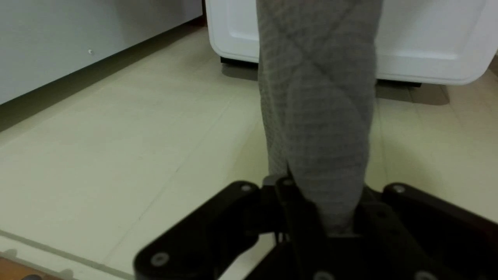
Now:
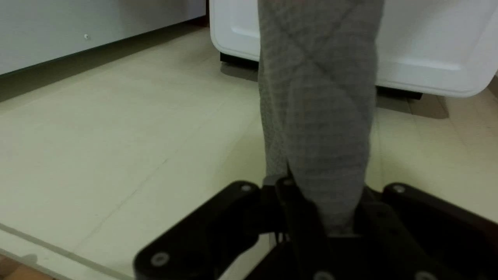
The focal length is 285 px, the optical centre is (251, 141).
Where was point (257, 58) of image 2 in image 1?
[256, 59]
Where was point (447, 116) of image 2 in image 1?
[448, 101]
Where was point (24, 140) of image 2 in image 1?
[45, 159]
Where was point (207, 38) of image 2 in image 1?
[207, 41]
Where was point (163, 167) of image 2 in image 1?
[176, 176]
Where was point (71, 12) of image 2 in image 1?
[74, 29]
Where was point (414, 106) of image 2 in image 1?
[414, 93]
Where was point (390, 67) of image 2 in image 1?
[388, 61]
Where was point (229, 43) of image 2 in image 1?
[228, 47]
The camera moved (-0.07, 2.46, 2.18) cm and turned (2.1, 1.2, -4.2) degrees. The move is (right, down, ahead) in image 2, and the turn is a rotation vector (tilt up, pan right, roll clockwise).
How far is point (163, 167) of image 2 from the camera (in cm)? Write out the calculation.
Match in image 1: (176, 176)
Lens distortion: small
Corrected for the turn = (176, 176) rotated by (-2.1, -1.2, 4.2) degrees = (166, 181)
Disparity in y = 181 − 167 = 14 px
Pixels from centre = 181 − 141 = 40 px
Depth = (focal length × move down − pixels from centre × move ahead) / disparity = (285 × 2.46 − 40 × 2.18) / 14 = (701.1 − 87.2) / 14 = 613.9 / 14 = 43.9 cm
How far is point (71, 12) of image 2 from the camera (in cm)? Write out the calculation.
Match in image 1: (74, 29)
Lens distortion: small
Corrected for the turn = (74, 29) rotated by (-2.1, -1.2, 4.2) degrees = (77, 27)
Disparity in y = 27 − 12 = 15 px
Pixels from centre = 27 − 141 = -114 px
Depth = (focal length × move down − pixels from centre × move ahead) / disparity = (285 × 2.46 − (-114) × 2.18) / 15 = (701.1 − (-248.52)) / 15 = 949.62 / 15 = 63.3 cm
